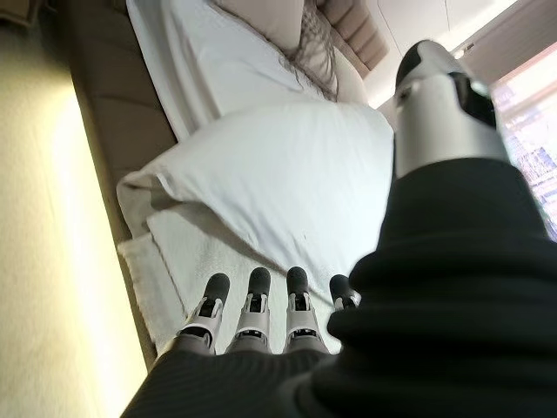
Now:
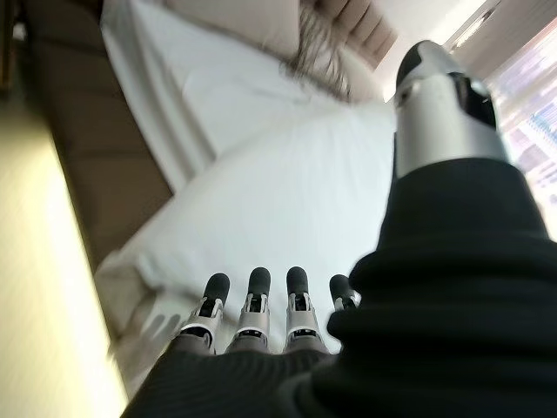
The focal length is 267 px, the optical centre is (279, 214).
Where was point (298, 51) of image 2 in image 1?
[297, 46]
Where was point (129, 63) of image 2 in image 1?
[149, 25]
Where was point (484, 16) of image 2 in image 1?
[463, 49]
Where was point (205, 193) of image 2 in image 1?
[213, 139]
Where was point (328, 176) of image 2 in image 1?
[309, 147]
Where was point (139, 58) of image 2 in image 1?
[160, 23]
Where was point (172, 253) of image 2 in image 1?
[185, 176]
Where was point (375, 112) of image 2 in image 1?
[356, 112]
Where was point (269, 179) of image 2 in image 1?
[263, 139]
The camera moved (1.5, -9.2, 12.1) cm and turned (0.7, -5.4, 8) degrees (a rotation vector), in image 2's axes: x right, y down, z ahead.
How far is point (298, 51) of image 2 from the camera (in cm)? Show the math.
Same point in image 1: (297, 46)
Lens distortion: small
Corrected for the turn = (297, 46) rotated by (-0.7, 5.4, -8) degrees = (299, 47)
Disparity in y = 47 − 51 = -4 px, too small to triangulate
Depth ≈ 113.2 cm
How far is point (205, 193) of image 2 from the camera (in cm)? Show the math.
Same point in image 1: (213, 139)
Lens distortion: small
Corrected for the turn = (213, 139) rotated by (-0.7, 5.4, -8) degrees = (230, 152)
Disparity in y = 152 − 193 = -41 px
Pixels from centre = 152 − 214 = -62 px
Depth = (focal length × move down − pixels from centre × move ahead) / disparity = (267 × (-9.2) − (-62) × 12.1) / (-41) = (-2456.4 − (-750.2)) / (-41) = -1706.2 / (-41) = 41.6 cm
